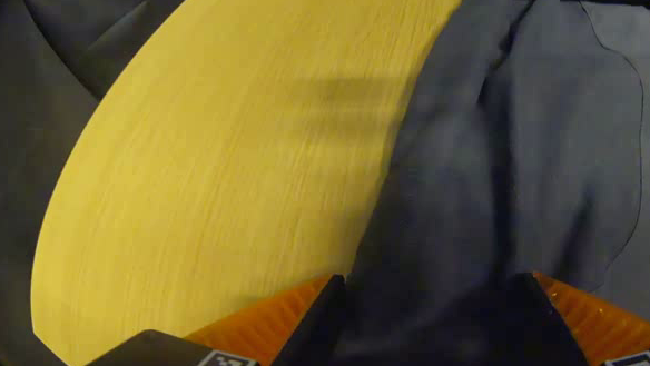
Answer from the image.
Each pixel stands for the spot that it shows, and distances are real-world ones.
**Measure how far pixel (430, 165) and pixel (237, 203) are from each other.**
About 11.4 centimeters

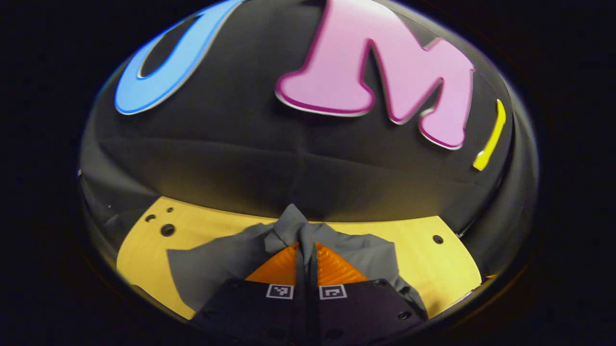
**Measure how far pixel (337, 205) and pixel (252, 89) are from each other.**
About 29.6 centimeters

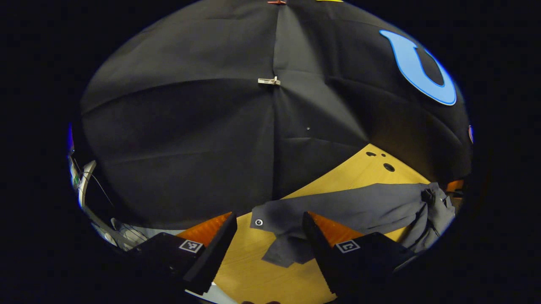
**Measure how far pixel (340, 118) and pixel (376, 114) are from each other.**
About 16.6 centimeters

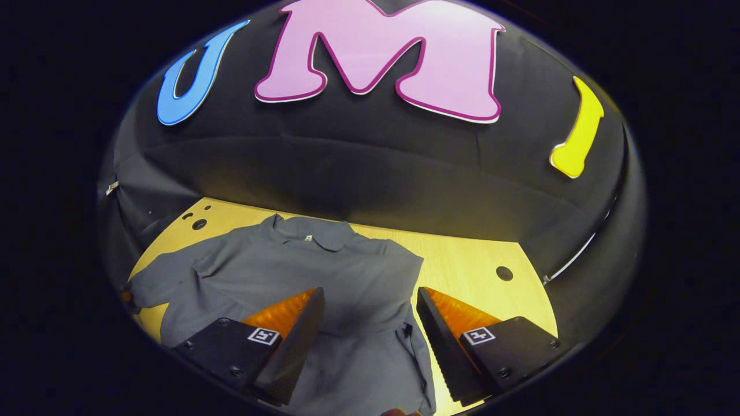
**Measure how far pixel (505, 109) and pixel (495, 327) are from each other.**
About 29.4 centimeters

